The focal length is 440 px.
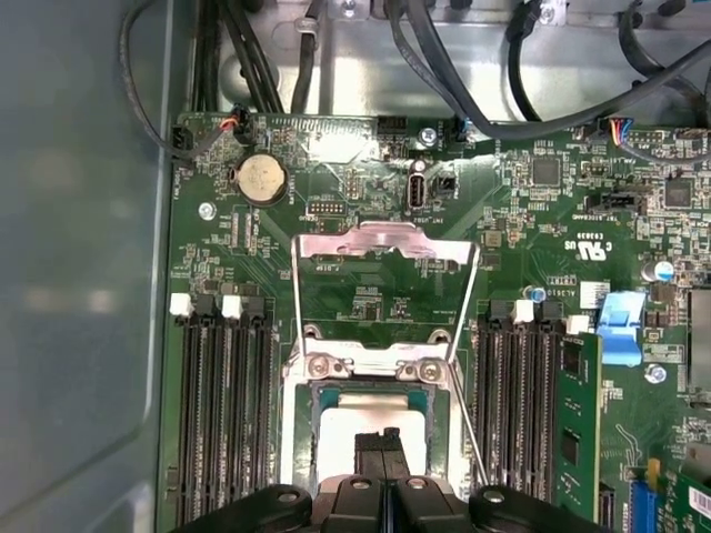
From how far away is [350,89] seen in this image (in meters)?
0.207

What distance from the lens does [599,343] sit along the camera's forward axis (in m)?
0.155

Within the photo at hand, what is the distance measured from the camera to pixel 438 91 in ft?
0.481

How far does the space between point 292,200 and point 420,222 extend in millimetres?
56

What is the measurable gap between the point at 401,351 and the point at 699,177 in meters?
0.151

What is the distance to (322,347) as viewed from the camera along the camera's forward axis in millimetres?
182

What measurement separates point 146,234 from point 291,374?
0.082 m

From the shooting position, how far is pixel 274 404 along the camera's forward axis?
18.5 centimetres

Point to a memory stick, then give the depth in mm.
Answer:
(578,422), 165 mm

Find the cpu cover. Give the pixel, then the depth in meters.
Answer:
[383,239], 0.142 meters

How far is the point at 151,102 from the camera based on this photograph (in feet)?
0.574

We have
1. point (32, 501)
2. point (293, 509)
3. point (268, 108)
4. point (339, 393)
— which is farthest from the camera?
point (268, 108)

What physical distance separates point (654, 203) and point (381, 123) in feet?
0.406

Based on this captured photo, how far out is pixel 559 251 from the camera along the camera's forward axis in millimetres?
189

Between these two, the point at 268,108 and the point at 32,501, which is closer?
the point at 32,501

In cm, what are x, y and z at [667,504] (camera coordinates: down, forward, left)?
(9.1, 16.9, -12.2)

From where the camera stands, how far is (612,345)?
18.3cm

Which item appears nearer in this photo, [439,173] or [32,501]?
[32,501]

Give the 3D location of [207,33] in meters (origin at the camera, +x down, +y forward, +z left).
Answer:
(-0.113, 0.209, 0.070)
